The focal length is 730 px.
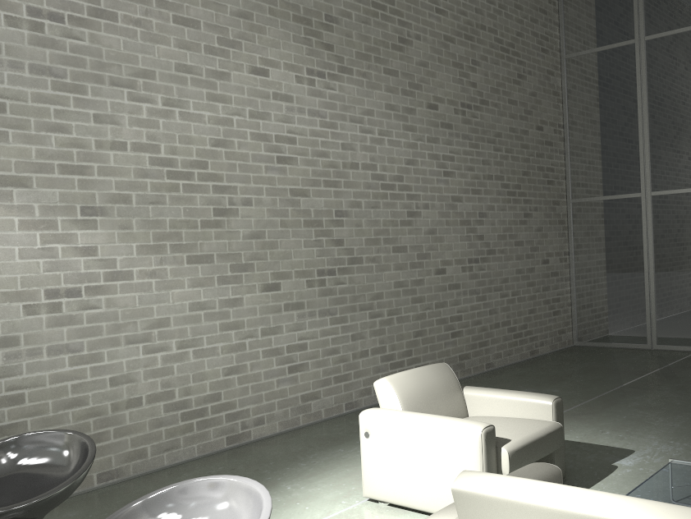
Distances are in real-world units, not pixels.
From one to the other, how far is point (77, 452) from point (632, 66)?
902 centimetres

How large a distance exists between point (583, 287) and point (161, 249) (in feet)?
21.8

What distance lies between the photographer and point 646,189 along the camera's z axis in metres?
9.38

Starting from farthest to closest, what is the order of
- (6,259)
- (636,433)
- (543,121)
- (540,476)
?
(543,121), (636,433), (6,259), (540,476)

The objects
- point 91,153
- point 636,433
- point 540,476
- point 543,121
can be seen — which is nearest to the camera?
point 540,476

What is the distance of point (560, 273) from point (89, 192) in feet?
22.6

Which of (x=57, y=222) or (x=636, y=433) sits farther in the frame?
(x=636, y=433)

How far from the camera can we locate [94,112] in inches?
190

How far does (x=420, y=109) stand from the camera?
757 centimetres

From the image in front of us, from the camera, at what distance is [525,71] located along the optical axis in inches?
366

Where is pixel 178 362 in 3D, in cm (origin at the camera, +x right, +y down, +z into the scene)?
(-121, 74, 525)

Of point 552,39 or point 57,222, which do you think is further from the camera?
point 552,39

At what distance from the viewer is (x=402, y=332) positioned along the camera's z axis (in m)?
7.23

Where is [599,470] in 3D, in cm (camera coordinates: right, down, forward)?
(160, 133, 455)

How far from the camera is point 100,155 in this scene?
15.9 ft

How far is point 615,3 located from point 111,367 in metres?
8.02

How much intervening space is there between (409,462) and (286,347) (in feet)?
7.51

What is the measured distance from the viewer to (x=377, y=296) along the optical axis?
6957mm

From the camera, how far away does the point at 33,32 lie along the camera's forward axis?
4.55m

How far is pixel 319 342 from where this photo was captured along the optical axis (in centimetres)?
634

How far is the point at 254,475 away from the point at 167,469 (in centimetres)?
69

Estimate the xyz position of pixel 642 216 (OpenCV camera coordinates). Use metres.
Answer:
(3.84, -0.56, 9.39)

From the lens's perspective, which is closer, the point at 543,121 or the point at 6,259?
the point at 6,259
